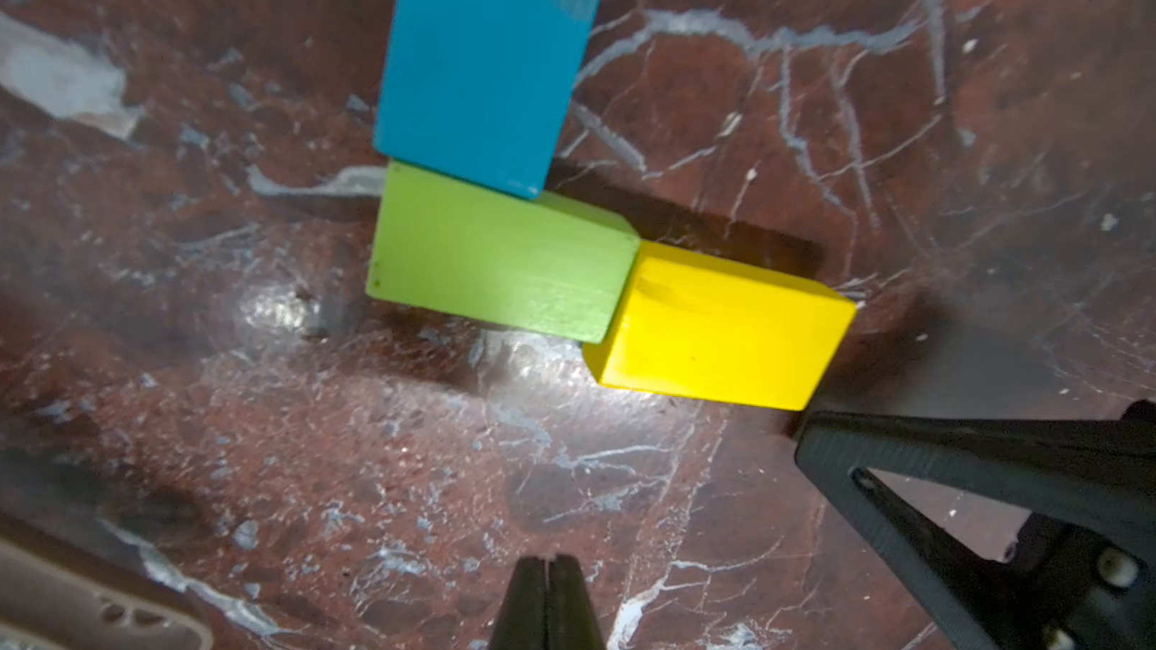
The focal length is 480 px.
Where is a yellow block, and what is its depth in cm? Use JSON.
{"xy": [720, 327], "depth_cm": 10.9}
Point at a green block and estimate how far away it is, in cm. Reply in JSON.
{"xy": [500, 262], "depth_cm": 9.2}
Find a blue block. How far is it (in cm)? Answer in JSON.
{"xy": [496, 31], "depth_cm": 7.4}
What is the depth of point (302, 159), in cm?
8.9
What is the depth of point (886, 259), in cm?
13.2
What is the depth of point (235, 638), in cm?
13.4
